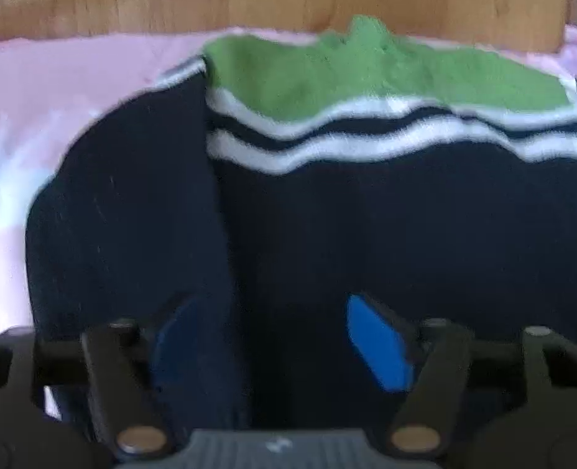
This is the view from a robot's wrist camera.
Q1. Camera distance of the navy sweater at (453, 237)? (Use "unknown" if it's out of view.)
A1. Approx. 9.4 in

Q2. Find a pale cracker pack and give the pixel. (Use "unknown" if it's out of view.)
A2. unknown

